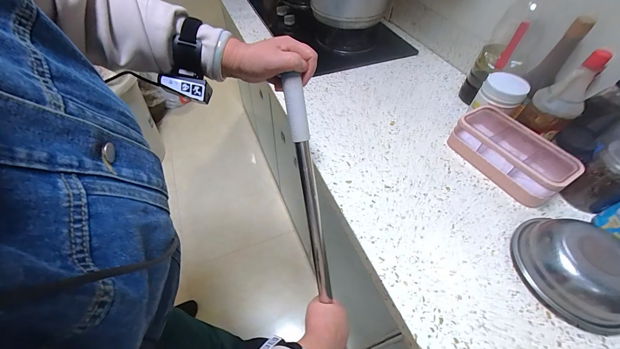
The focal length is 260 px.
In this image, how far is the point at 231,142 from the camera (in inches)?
69.03

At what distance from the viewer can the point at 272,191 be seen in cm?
152.3

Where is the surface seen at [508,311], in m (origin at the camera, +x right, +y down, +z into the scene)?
(0.306, 0.212, 0.408)

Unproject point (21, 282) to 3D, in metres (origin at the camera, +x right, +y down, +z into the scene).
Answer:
(-0.130, 0.049, 0.119)

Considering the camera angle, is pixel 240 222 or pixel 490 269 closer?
pixel 490 269

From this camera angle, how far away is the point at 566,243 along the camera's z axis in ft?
1.39

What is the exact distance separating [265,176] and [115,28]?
1270mm

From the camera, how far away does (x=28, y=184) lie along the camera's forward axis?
0.511 ft

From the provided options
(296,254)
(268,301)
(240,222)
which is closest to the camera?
(268,301)

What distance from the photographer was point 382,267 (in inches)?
17.49

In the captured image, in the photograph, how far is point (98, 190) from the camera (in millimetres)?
190

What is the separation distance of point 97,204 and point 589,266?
61.9 cm

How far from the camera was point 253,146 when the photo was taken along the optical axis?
5.583 ft

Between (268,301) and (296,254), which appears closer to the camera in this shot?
(268,301)

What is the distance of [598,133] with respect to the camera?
0.54 meters

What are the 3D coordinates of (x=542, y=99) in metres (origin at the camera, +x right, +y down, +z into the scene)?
(0.469, -0.152, 0.533)

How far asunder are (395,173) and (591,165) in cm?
34.6

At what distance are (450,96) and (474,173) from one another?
0.28m

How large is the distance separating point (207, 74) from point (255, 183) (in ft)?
3.97

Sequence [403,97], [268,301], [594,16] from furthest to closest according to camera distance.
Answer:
[268,301] → [403,97] → [594,16]

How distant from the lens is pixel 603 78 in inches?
20.78

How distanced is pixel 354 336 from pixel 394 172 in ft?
2.63

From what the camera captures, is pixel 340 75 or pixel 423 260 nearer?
pixel 423 260
